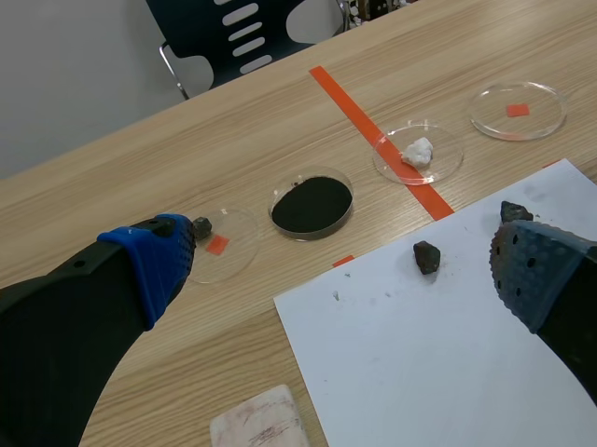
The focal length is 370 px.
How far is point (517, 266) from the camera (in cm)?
9.6
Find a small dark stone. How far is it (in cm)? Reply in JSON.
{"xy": [427, 253], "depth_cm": 29.7}
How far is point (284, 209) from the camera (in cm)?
37.9
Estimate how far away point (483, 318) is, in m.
0.272
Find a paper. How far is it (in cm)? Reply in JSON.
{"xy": [413, 360], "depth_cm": 26.7}
